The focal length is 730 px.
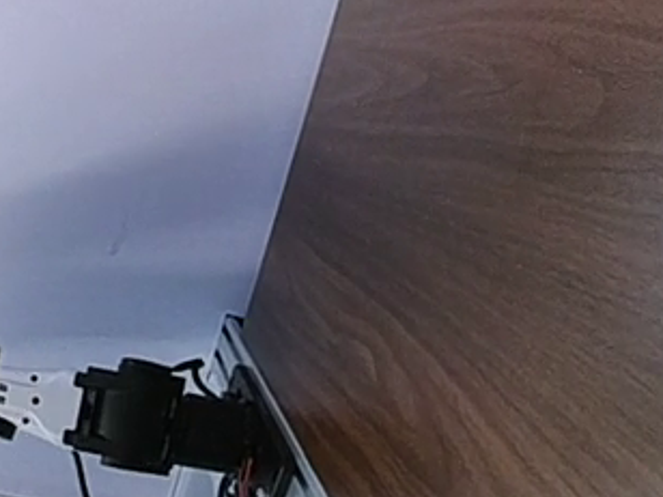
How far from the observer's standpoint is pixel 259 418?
0.59 meters

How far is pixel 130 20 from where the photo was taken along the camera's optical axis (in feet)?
2.28

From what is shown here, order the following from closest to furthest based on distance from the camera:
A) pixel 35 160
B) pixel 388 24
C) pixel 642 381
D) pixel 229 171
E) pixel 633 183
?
pixel 642 381, pixel 633 183, pixel 388 24, pixel 35 160, pixel 229 171

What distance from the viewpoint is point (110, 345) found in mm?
767

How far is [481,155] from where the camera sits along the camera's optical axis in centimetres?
39.0

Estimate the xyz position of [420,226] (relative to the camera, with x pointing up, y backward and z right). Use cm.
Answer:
(1.3, -43.6, 5.3)

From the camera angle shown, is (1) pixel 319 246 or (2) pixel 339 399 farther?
(1) pixel 319 246

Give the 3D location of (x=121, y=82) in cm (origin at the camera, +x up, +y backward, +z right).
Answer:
(17.1, -70.7, -20.7)

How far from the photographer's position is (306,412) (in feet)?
1.73

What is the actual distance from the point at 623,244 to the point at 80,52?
0.59m

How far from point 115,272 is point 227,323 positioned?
0.439 ft

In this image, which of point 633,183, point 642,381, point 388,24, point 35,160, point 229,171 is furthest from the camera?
point 229,171

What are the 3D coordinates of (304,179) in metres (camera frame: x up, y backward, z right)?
(0.064, -0.677, -0.024)

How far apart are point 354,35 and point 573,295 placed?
0.41 m

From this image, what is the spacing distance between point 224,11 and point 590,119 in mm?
500

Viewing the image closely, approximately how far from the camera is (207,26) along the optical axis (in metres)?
0.72

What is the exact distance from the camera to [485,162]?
0.39m

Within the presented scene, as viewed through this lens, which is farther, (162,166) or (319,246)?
(162,166)

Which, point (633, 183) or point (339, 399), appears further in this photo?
point (339, 399)

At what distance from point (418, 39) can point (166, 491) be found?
0.60 metres

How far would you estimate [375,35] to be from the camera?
0.58m

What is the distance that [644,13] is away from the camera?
0.28 m

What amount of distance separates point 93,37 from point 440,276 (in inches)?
18.55
